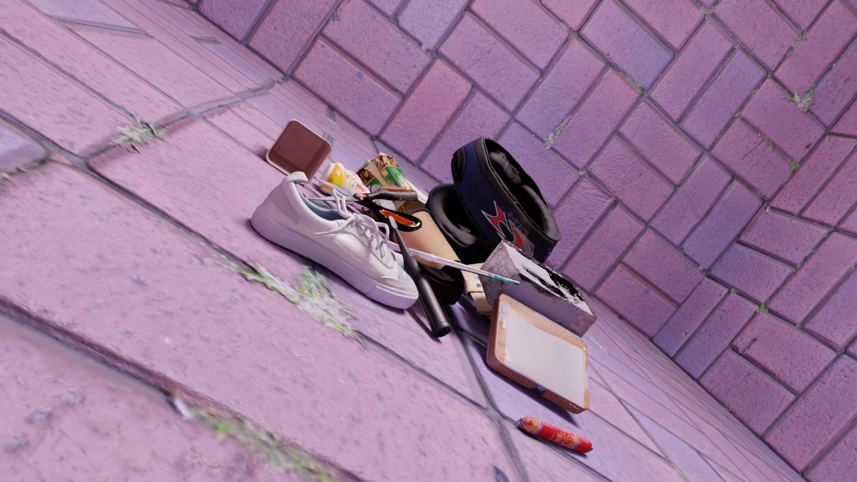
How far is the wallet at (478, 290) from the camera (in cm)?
110.5
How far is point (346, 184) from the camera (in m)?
1.136
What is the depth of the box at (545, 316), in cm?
96.6
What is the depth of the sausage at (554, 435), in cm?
75.4
